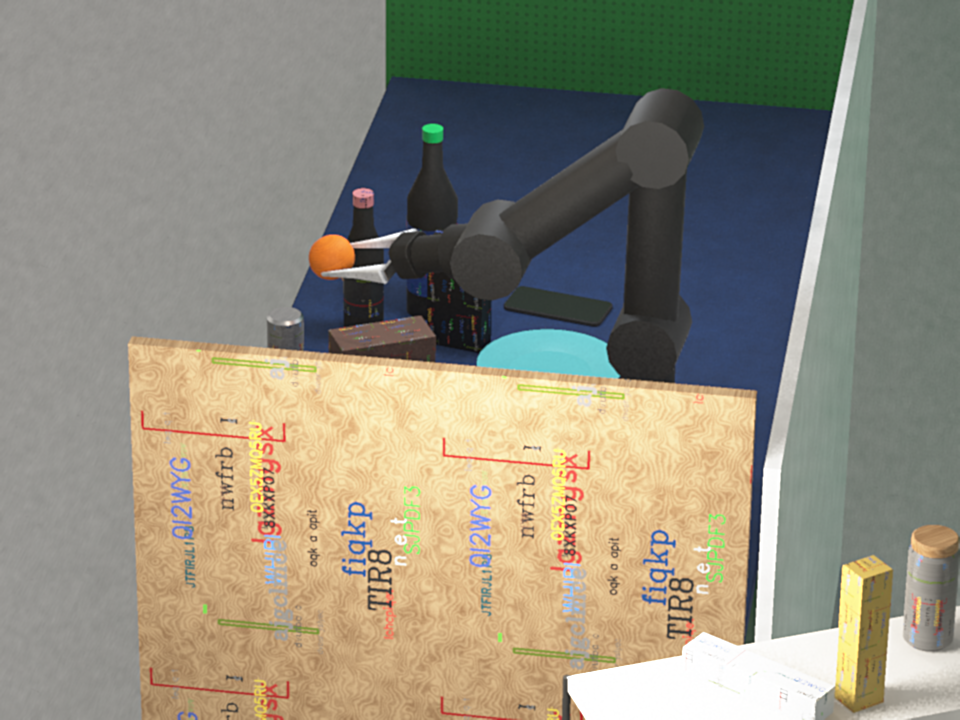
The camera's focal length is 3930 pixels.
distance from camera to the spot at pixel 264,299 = 7.87 meters
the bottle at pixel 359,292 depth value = 5.79 meters
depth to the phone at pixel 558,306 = 5.92 meters
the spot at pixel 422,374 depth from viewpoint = 4.86 meters
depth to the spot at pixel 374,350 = 5.67 meters
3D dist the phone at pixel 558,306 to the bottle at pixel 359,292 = 0.32 meters
